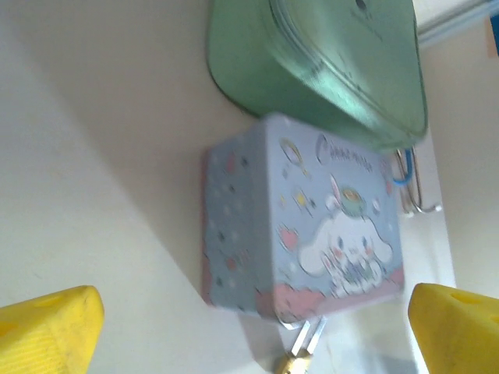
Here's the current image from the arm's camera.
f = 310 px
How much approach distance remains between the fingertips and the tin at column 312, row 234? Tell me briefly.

Approximately 9.8cm.

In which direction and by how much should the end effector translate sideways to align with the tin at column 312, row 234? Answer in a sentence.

It's 3.8cm to the right.

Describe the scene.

A pastel box decorated with a white, long-eared cartoon character sits on a pale surface, next to a shiny green container. A small item with metal prongs lies near the box, and some metal hooks or wire are visible to the right. Yellow gripper fingertips show at the lower left and right edges, and the image is slightly blurry.

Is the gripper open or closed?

The gripper is open.

